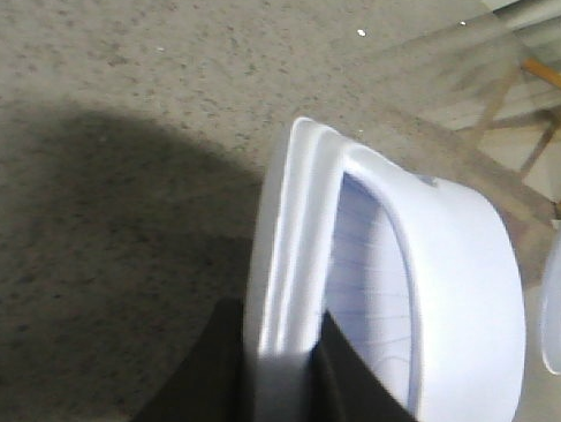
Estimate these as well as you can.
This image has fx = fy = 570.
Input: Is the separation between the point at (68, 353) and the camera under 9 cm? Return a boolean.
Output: false
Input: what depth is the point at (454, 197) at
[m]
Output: The point at (454, 197) lies at roughly 0.16 m from the camera.
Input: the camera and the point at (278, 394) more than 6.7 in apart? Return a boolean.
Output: false
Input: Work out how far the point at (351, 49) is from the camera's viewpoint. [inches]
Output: The camera is separated from the point at (351, 49) by 16 in.
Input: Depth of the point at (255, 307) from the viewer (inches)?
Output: The point at (255, 307) has a depth from the camera of 4 in.
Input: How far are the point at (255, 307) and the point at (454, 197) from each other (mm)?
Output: The direct distance between the point at (255, 307) and the point at (454, 197) works out to 88 mm.
